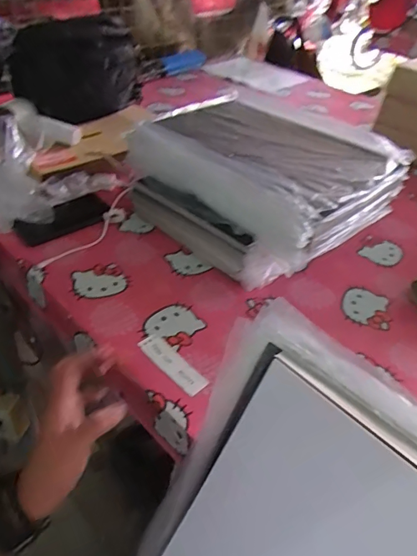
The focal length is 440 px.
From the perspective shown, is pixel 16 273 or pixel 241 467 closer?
pixel 241 467

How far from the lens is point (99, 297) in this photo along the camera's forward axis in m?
0.65

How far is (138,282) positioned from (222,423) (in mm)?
317

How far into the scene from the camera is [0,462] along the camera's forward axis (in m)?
1.38

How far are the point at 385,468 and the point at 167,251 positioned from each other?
468mm

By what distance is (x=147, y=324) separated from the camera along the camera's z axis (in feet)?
2.00

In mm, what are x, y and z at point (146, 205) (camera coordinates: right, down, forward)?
(-110, -129, 787)

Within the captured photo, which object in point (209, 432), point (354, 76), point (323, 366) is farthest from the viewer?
point (354, 76)

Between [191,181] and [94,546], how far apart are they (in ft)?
3.94

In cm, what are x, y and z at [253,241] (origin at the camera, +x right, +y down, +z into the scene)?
(6.5, -5.3, 65.7)

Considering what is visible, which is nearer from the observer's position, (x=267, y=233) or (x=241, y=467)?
(x=241, y=467)

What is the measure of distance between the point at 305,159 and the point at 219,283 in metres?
0.25

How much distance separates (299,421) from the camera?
38.1 cm

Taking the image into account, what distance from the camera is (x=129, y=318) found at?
61.4cm

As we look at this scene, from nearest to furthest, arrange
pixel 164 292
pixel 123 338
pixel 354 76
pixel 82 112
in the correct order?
pixel 123 338 → pixel 164 292 → pixel 82 112 → pixel 354 76

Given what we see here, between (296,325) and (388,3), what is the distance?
183.5 cm

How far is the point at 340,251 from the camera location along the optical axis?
78.1 centimetres

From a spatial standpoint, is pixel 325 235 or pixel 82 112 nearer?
pixel 325 235

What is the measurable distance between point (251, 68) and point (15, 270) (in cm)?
117.2

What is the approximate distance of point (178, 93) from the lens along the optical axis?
1343 millimetres

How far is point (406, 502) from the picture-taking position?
1.210 feet

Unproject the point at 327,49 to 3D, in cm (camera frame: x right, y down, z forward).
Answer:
(56.0, -108.2, 214.2)

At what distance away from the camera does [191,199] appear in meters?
0.74
